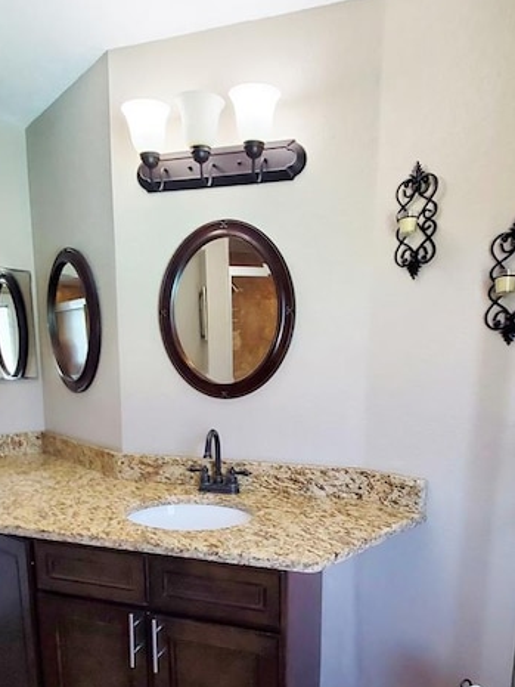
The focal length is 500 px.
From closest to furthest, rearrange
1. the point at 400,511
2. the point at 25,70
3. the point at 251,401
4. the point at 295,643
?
the point at 295,643
the point at 400,511
the point at 251,401
the point at 25,70

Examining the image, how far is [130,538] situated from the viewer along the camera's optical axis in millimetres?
1285

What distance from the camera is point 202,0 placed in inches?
71.1

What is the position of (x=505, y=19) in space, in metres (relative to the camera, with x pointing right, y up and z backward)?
(0.63, 0.78, -1.47)

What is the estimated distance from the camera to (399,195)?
5.36 ft

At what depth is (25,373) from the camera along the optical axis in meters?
2.53

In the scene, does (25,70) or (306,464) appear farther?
(25,70)

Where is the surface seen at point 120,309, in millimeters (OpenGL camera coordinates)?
(-534, 102, -2004)

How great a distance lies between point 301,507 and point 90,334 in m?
1.17

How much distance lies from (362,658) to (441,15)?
1.99 m

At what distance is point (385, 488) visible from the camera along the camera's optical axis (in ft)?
5.08

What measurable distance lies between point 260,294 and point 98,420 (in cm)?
95

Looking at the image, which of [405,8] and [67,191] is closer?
[405,8]

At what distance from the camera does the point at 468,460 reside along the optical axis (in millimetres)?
1414

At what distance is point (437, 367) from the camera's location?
4.93 ft

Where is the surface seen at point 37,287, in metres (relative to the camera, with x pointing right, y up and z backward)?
(-1.09, 0.24, -2.59)

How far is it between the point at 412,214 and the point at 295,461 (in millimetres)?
864

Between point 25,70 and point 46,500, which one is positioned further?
point 25,70

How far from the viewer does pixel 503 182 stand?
143 cm

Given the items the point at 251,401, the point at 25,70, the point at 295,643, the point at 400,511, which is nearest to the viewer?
the point at 295,643

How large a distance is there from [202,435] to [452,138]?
1.22 metres

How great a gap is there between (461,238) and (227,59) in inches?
39.9

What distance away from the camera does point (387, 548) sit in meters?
1.55
